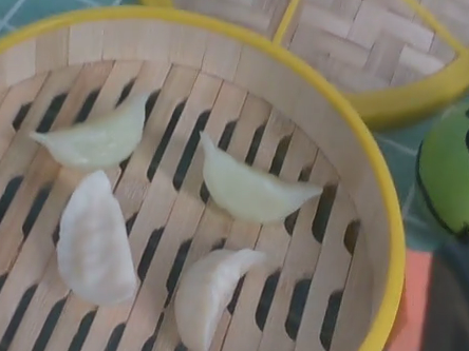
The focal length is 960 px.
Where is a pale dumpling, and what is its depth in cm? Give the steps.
Pixel: (92, 144)
Opposite edges: (91, 120), (109, 167)
Size in pixels = sqrt((109 - 91)^2 + (167 - 120)^2) = 50 px
Physical size: about 2.5 cm
Depth = focal length * physical size / size in pixels = 960 * 2.5 / 50 = 48.0 cm
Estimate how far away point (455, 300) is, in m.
0.096
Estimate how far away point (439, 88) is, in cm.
50.6
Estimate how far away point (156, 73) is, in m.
0.489
